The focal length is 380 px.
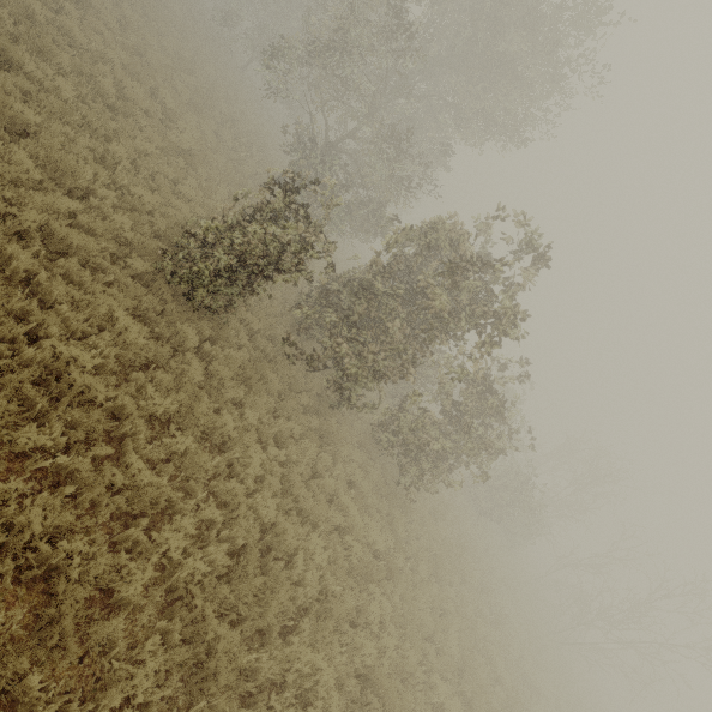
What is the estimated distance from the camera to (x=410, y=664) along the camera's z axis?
884 cm

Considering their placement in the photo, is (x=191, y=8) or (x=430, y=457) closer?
(x=430, y=457)

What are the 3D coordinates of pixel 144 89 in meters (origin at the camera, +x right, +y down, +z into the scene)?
(-6.89, -8.70, 12.29)

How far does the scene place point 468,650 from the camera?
503 inches

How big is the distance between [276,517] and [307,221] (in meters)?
6.84

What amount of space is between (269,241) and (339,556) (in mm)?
6987

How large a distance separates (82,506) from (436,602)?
10.7 meters

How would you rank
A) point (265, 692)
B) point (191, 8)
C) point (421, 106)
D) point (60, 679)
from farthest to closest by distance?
point (191, 8)
point (421, 106)
point (265, 692)
point (60, 679)

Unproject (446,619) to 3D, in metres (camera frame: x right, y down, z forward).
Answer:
(2.93, 8.50, 12.61)

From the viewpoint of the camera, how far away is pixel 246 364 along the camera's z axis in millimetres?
9257

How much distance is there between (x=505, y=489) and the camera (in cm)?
2359

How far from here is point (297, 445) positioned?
9679 millimetres

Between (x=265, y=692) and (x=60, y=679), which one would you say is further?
(x=265, y=692)

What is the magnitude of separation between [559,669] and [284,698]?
78.5 ft

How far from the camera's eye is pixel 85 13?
11.7m

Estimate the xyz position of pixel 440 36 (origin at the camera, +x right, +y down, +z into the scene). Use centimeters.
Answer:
(412, -1560, 1835)

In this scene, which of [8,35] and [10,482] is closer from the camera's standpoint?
[10,482]

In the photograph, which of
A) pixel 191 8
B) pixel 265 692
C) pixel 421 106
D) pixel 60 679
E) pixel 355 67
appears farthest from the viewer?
pixel 191 8

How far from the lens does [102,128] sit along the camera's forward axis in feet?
29.2

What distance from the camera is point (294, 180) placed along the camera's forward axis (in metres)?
8.88

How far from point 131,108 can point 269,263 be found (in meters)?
7.49

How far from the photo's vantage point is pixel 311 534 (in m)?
7.82
